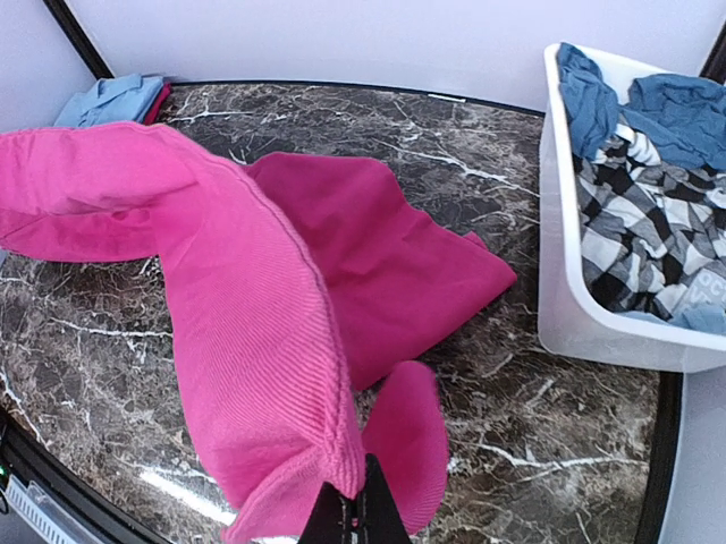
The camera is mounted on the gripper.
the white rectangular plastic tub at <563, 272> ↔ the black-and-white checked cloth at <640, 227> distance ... 7 inches
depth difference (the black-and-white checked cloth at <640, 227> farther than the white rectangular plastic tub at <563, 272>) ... 3 inches
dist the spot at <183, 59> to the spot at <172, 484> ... 30 inches
